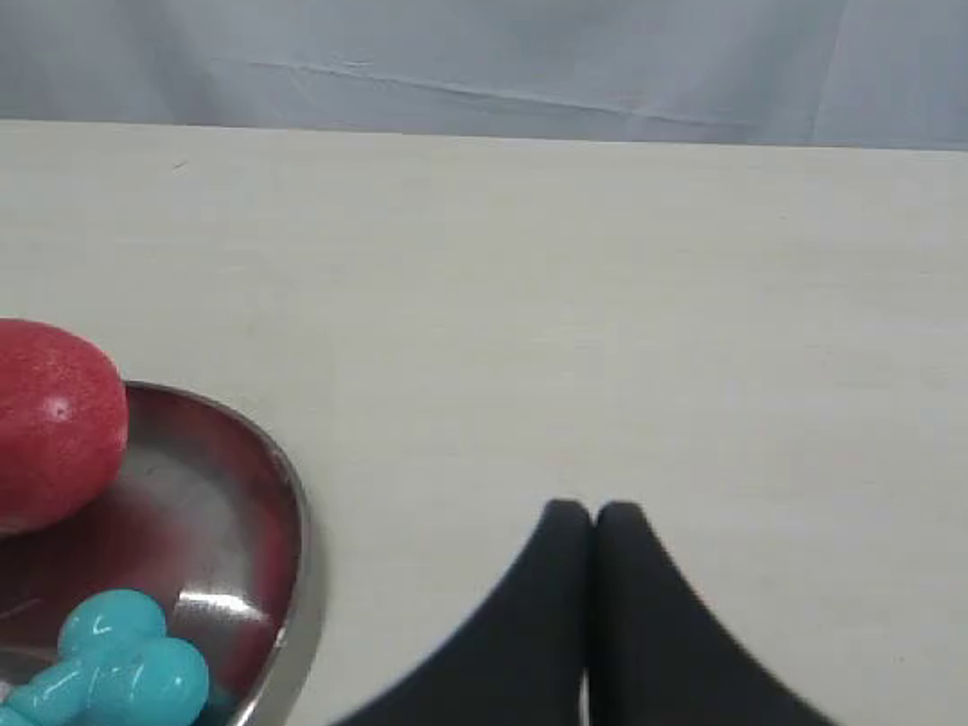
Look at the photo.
Operator: sideways move needed to align with the ribbed turquoise bone?
Robot: 0.142 meters to the left
Operator: Side of the shiny plate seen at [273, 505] with respect to the end effector: left or right?
Robot: left
Operator: How far in the gripper's pointing direction does the ribbed turquoise bone lie beyond the fingertips?
Robot: 0.119 meters
Operator: Looking at this frame, how far are the fingertips from the red apple?
Robot: 0.278 meters
Operator: In the tool frame, what's the up-or-down component of the offset to the ribbed turquoise bone from the tool axis?
Robot: 0.120 meters down
